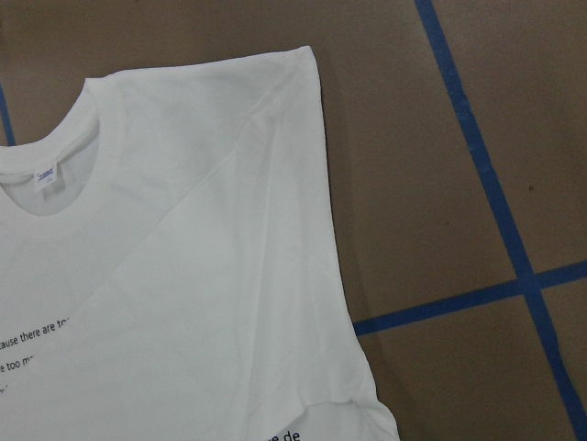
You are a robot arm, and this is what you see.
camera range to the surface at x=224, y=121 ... 34.1 cm
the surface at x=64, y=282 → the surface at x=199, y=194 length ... 16.9 cm
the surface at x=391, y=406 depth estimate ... 29.7 cm
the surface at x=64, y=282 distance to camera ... 40.1 cm
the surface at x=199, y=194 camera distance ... 34.8 cm
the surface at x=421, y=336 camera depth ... 29.0 cm
